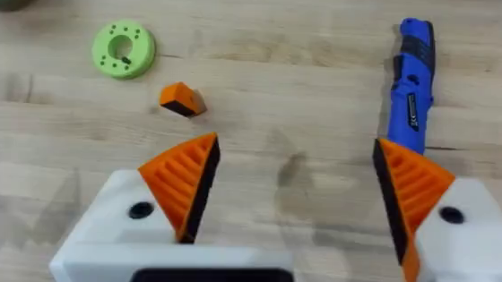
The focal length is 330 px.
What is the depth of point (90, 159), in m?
0.478
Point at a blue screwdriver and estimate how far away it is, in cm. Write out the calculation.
Position in the image: (413, 84)
Opposite edges: (392, 83), (431, 87)
Span in the image = √((431 - 392)² + (87 - 83)²) = 39 px
True span ≈ 4.8 cm
Depth = focal length × true span / span in the image = 330 × 4.8 / 39 = 40.6 cm
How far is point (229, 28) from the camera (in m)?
0.495
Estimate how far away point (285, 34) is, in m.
0.487
